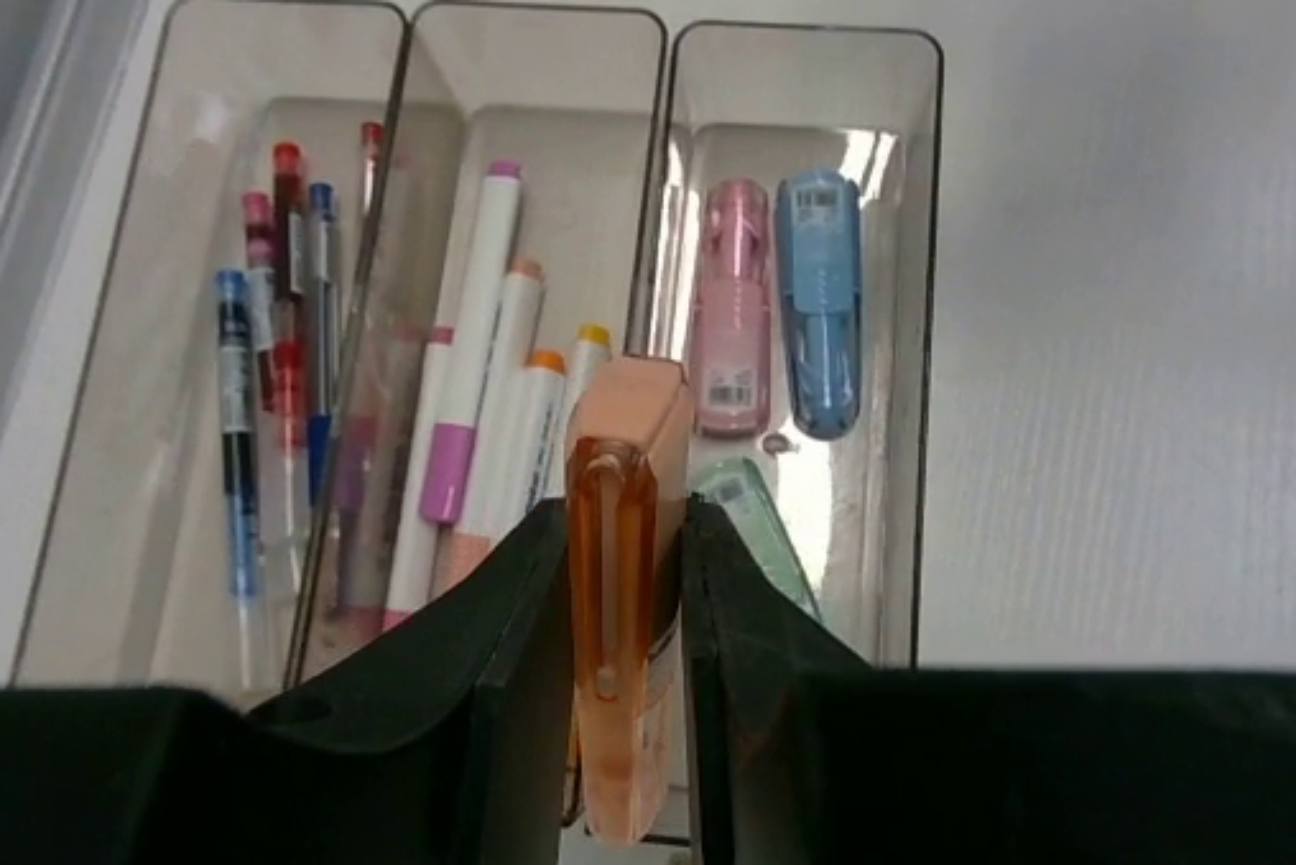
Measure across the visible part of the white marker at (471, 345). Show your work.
Real span ≈ 12.2 cm
Endpoints: (437, 522), (507, 162)
Span in the image = √((507 − 437)² + (522 − 162)²) = 367 px
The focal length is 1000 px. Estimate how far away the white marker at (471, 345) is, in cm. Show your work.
Depth = focal length × real span ÷ span in the image = 1000 × 12.2 ÷ 367 = 33.2 cm
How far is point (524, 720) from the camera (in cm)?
7.1
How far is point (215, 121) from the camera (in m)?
0.36
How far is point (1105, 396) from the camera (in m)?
0.32
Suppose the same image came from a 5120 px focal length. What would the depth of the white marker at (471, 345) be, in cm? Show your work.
Depth = focal length × real span ÷ span in the image = 5120 × 12.2 ÷ 367 = 170.2 cm
